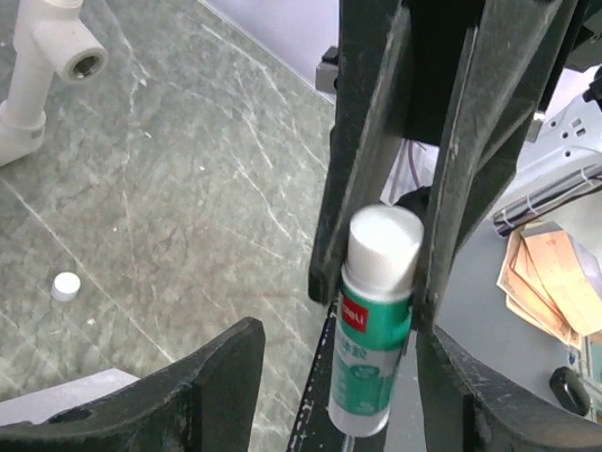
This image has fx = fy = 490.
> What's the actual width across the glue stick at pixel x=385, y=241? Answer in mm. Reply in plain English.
A grasp on the glue stick at pixel x=385, y=241 requires a jaw opening of about 18 mm.
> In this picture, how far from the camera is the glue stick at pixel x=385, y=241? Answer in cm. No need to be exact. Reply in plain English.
The distance from the camera to the glue stick at pixel x=385, y=241 is 11 cm.
